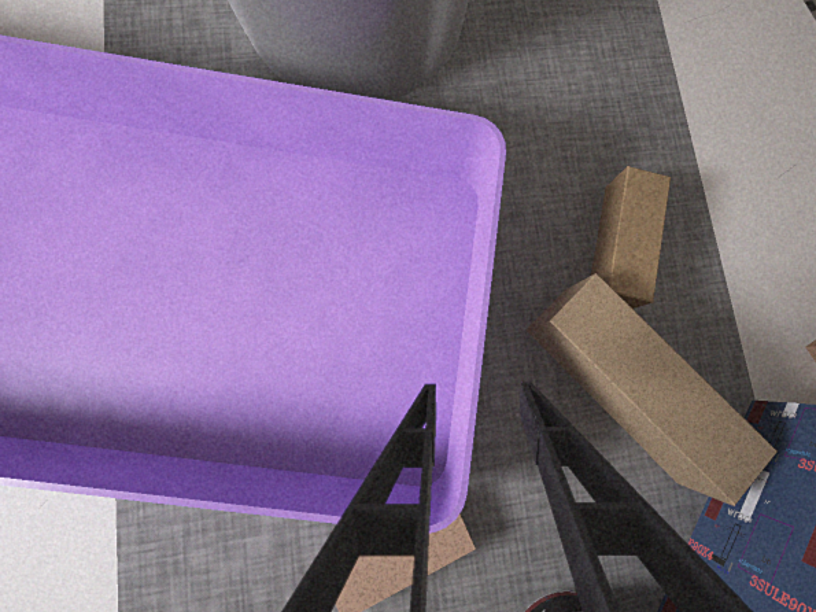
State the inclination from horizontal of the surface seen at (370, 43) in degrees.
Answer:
89
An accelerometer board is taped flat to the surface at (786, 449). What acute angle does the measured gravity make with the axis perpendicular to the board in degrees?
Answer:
90
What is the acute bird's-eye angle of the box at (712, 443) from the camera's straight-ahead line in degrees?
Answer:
45
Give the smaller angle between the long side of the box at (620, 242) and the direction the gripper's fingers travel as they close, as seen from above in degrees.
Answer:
76
